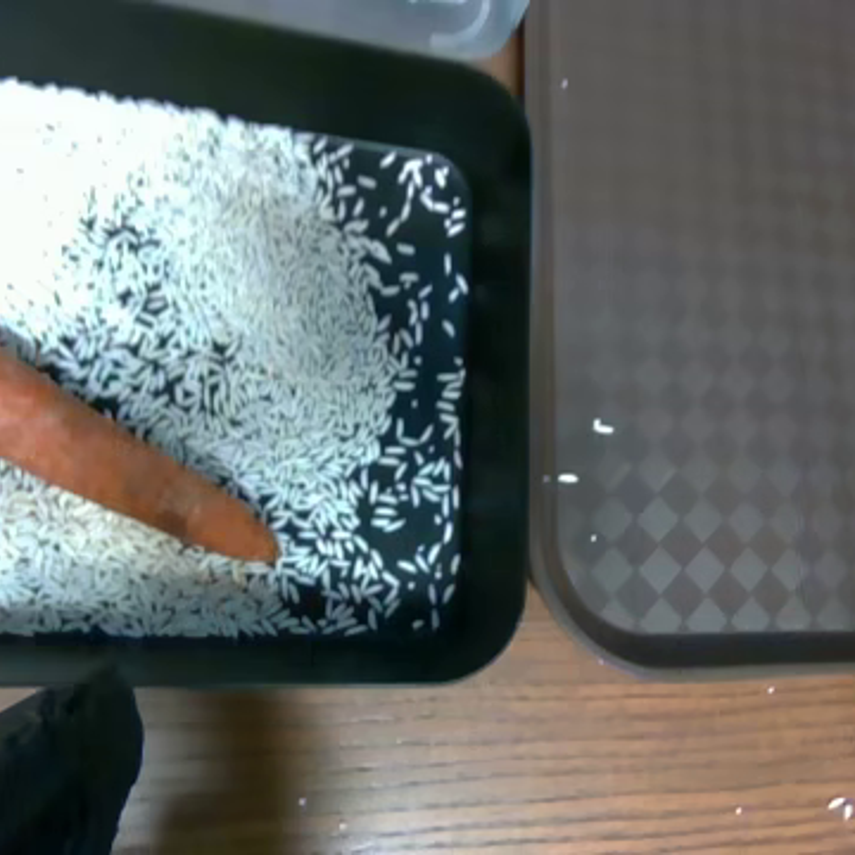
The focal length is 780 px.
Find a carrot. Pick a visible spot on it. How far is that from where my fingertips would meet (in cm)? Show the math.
Where the fingertips would meet: pixel (489, 702), depth ~ 9.5 cm
Carrot: pixel (41, 440), depth ~ 20.2 cm
Forward = object depth - fingertip depth = 20.2 - 9.5 = 10.7 cm
Right of the fingertips ~ -11.9 cm
Down from the fingertips ~ -3.1 cm
Straight-line distance = sqrt(forward**2 + right**2 + down**2) = sqrt(10.7**2 + (-11.9)**2 + (-3.1)**2) = 16.3 cm
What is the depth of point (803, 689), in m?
0.278
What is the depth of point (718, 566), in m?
0.275
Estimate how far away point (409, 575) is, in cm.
24.4
